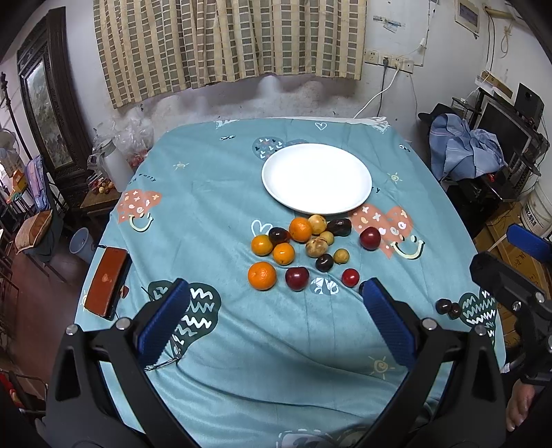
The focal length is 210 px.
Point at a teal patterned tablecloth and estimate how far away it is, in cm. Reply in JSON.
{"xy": [241, 344], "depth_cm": 27.5}
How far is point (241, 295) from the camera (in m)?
0.333
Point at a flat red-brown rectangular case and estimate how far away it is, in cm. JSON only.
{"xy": [105, 280], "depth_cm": 31.2}
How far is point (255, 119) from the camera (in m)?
0.721
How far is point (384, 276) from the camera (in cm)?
33.7
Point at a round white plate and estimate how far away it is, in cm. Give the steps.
Pixel: (316, 179)
Opposite edges: (261, 174), (372, 183)
Size in pixels = sqrt((372 - 261)^2 + (183 - 174)^2) = 111 px
True size ≈ 25.9 cm
Distance from the camera = focal length * true size / size in pixels = 210 * 25.9 / 111 = 49.0 cm
